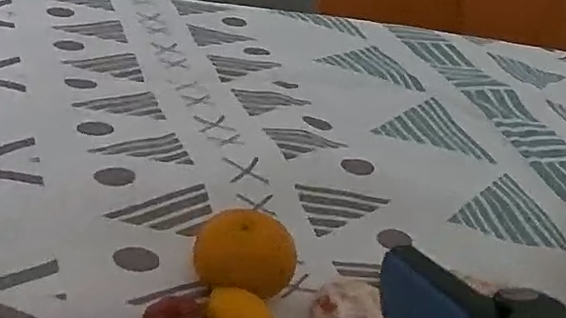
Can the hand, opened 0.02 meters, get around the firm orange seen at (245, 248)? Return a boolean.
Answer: False
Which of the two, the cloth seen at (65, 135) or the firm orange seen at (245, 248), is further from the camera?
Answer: The cloth
